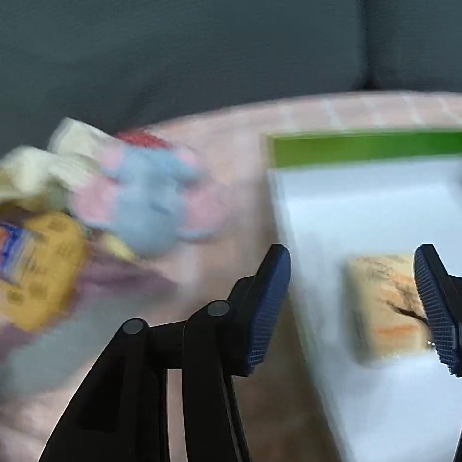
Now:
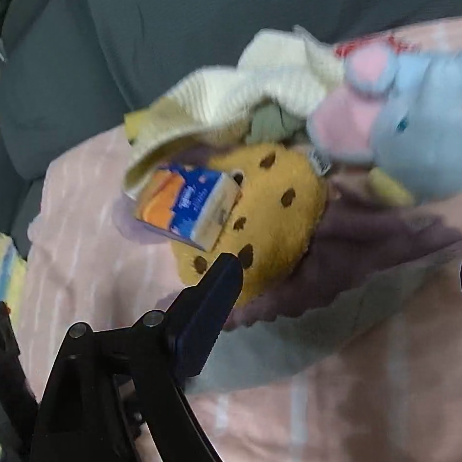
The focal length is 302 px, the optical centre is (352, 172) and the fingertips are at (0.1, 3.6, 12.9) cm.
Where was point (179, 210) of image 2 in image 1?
[3, 254]
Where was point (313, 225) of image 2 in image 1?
[78, 272]
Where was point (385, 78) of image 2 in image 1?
[118, 170]
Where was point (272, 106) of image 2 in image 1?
[57, 186]
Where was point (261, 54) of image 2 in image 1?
[62, 139]
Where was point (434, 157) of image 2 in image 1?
[142, 228]
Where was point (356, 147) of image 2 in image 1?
[101, 219]
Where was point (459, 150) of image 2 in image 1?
[159, 222]
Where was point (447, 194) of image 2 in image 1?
[156, 254]
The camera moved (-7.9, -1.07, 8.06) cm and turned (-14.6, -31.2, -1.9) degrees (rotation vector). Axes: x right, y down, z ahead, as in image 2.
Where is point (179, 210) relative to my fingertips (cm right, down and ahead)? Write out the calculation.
Same point in image 1: (3, 254)
Lens distortion: too large to triangulate
Depth ≈ 16.6 cm
Right of the camera ≈ -10.8 cm
Down from the camera ≈ 2.4 cm
From the fingertips = (right, down, depth) − fingertips = (-10.8, 2.4, 16.6) − (0.1, 3.6, 12.9) = (-10.9, -1.2, 3.7) cm
Would the fingertips close on that exact spot? no
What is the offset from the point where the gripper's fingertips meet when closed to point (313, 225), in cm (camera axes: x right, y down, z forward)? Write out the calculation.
Same point in image 1: (78, 272)
Lens distortion: too large to triangulate
Depth ≈ 16.9 cm
Right of the camera = (x − centre x) × depth / focal length = (313 − 352) × 16.9 / 302 = -2.2 cm
Down from the camera = (y − centre y) × depth / focal length = (225 − 172) × 16.9 / 302 = 3.0 cm
From the fingertips = (right, down, depth) − fingertips = (-2.2, 3.0, 16.9) − (0.1, 3.6, 12.9) = (-2.3, -0.6, 4.0) cm
Would the fingertips close on that exact spot? no
